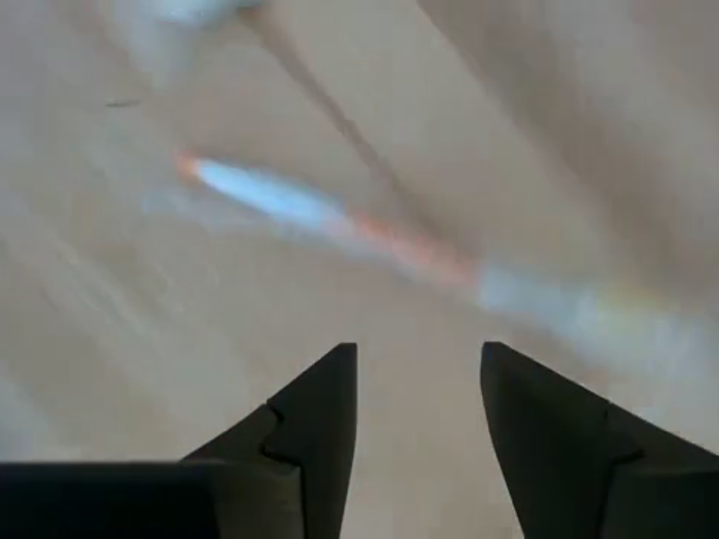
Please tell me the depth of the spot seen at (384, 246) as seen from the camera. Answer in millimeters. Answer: 178
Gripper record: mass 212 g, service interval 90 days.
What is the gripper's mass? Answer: 212 g
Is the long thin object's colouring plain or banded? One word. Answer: Banded
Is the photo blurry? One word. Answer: Yes
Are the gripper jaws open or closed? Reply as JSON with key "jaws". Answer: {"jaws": "open"}
